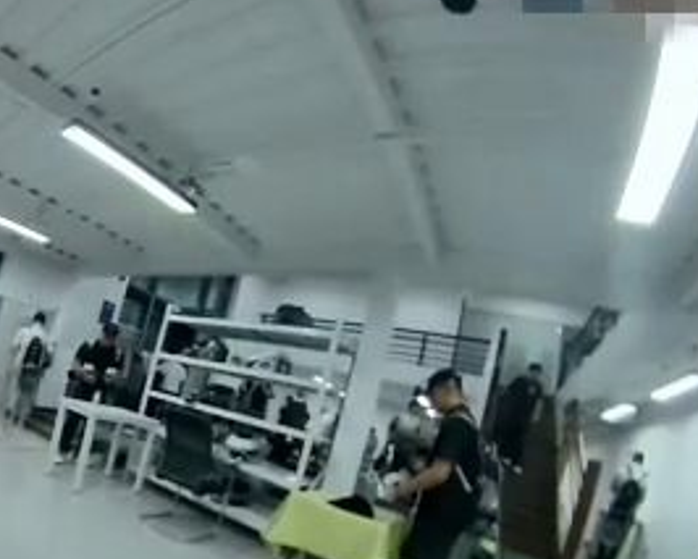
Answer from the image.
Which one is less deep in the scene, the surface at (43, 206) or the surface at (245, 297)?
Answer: surface at (43, 206)
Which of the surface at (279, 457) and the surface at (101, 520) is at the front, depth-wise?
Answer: surface at (101, 520)
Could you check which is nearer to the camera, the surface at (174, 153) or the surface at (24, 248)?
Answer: surface at (174, 153)
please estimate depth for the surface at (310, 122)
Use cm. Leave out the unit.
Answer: 277
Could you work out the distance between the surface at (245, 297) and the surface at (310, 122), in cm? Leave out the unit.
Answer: 312
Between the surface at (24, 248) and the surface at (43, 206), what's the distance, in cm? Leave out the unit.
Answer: 87
